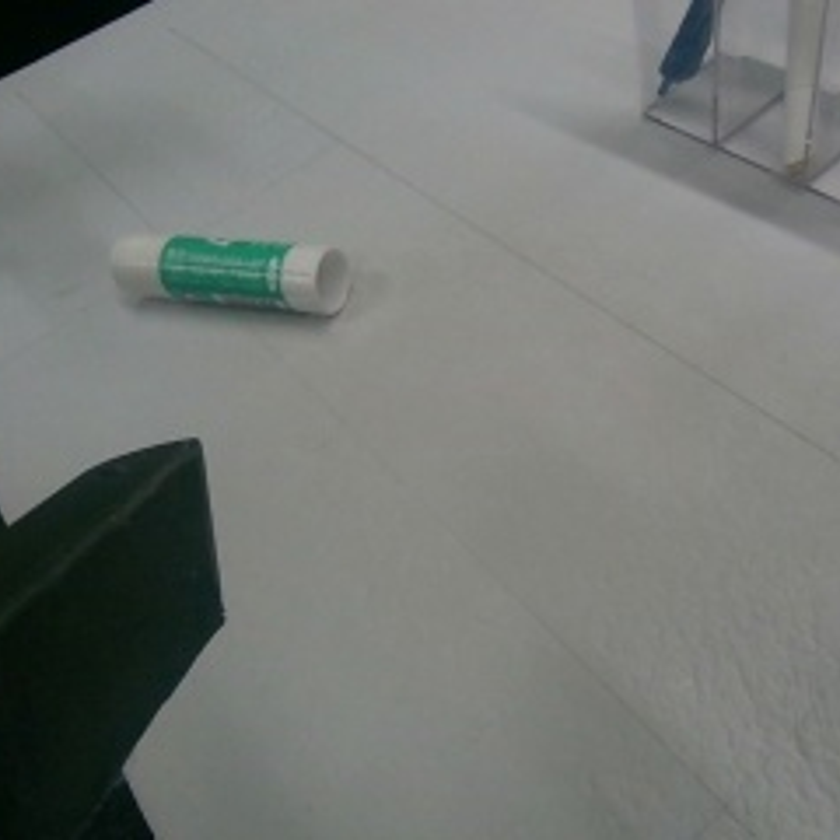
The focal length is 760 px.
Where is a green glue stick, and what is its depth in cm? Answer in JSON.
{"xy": [239, 271], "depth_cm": 28.2}
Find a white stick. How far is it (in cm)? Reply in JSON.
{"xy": [796, 155], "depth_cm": 27.3}
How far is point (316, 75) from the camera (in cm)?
39.8
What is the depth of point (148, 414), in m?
0.280
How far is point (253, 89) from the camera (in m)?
0.402
